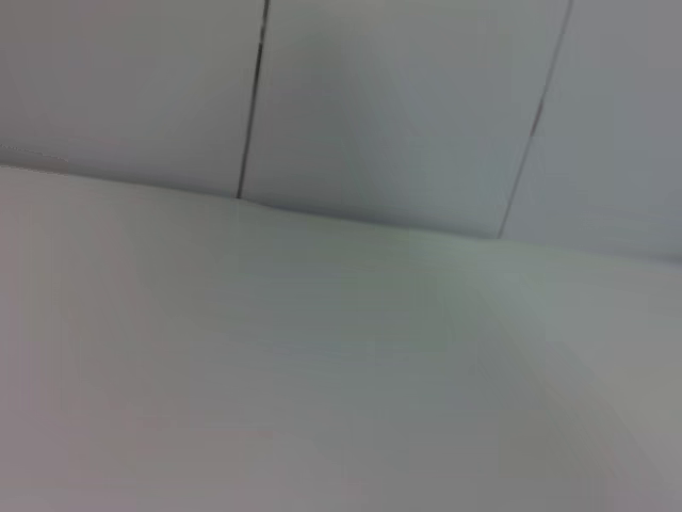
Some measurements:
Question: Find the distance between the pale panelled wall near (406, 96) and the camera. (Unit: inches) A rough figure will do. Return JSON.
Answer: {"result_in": 34}

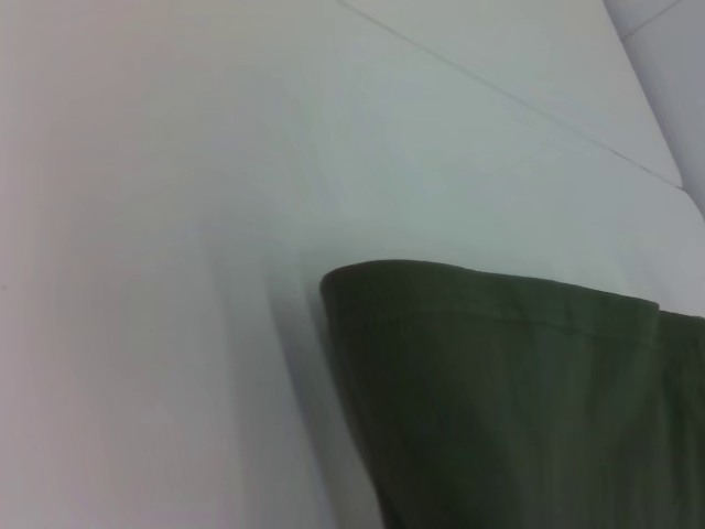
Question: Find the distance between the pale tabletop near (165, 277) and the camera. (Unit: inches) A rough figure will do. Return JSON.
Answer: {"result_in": 7}

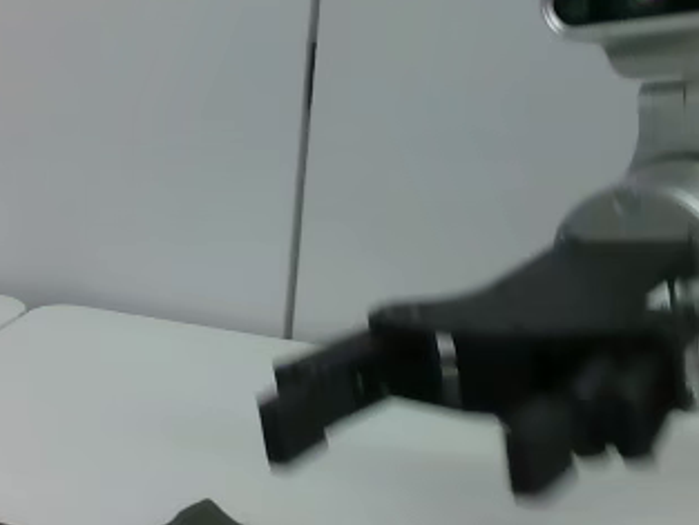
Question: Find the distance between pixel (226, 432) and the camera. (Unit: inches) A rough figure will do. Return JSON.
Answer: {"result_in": 30}

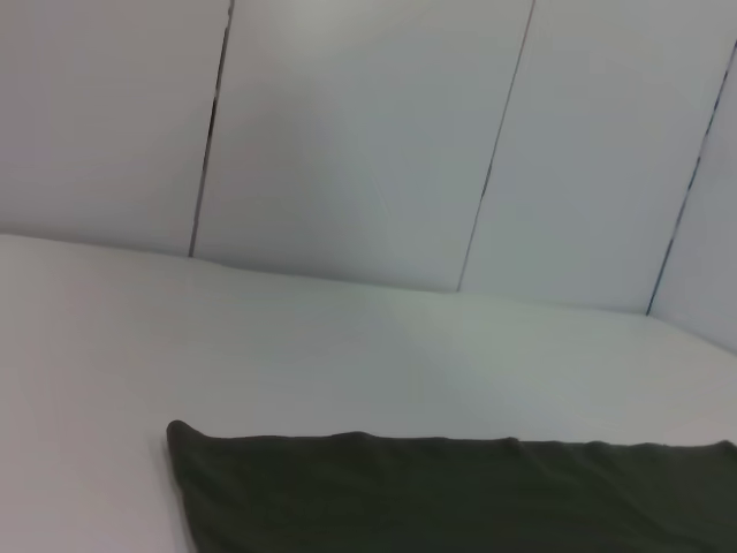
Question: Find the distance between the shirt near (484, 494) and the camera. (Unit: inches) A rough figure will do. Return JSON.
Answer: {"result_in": 19}

